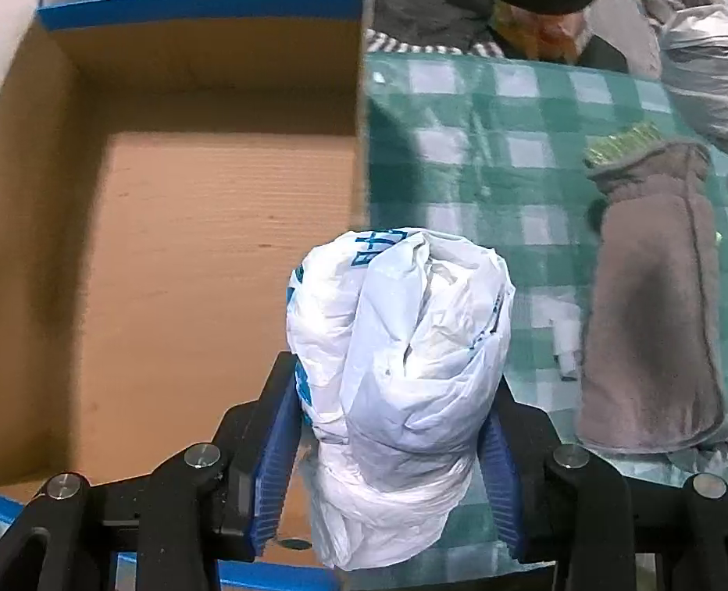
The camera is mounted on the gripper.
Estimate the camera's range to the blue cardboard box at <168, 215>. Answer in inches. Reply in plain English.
About 12.3 inches.

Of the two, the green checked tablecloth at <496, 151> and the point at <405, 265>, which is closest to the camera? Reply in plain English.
The point at <405, 265> is nearer.

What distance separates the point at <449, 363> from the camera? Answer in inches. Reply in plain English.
About 3.5 inches from the camera.

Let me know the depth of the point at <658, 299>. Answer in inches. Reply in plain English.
Roughly 10.0 inches.

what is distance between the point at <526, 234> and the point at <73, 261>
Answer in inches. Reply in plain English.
My estimate is 13.0 inches.

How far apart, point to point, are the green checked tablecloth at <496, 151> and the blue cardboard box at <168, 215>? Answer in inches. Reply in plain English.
Looks like 9.5 inches.

